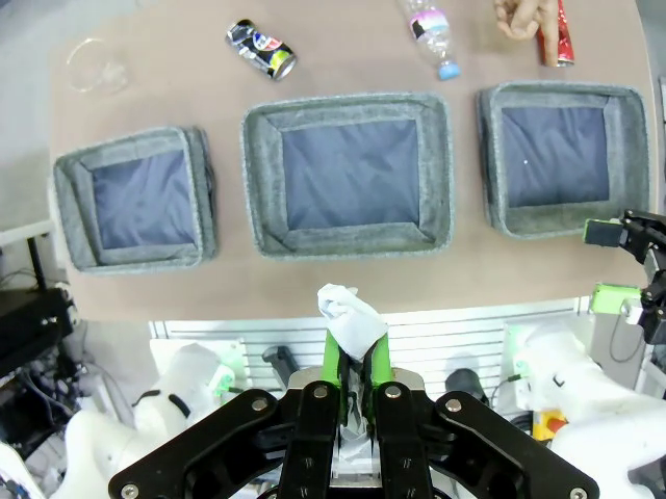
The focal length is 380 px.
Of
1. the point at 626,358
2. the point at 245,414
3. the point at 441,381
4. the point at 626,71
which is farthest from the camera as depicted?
the point at 626,358

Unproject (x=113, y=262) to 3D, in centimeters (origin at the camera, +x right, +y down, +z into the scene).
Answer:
(-42.4, 1.5, 63.1)

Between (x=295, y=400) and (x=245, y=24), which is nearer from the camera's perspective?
(x=295, y=400)

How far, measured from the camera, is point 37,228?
5.025ft

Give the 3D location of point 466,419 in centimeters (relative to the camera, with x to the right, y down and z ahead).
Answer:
(3.7, 4.7, 9.6)

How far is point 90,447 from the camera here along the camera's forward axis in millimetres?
448

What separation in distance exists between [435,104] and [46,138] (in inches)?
80.27

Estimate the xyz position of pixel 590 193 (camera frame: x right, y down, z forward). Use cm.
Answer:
(43.1, -10.4, 53.6)

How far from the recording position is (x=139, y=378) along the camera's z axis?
5.935 feet

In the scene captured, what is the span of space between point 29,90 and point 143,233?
1.87 metres

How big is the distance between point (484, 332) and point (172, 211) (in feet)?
2.22

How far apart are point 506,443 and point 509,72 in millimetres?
588

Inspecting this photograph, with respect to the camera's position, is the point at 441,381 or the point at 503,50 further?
the point at 441,381

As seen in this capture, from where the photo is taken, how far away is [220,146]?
1.891 ft

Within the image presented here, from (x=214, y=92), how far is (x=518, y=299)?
2.032 feet

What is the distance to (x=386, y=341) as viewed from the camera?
0.455 feet

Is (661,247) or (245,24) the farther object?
(245,24)

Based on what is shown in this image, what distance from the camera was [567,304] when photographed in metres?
0.74

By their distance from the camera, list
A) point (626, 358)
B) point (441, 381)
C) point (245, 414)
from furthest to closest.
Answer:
1. point (626, 358)
2. point (441, 381)
3. point (245, 414)

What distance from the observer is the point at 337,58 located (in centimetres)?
52.9

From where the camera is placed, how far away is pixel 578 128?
51.1 cm

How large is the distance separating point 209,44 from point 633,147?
0.73 meters

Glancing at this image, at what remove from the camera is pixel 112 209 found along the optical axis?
2.007 ft
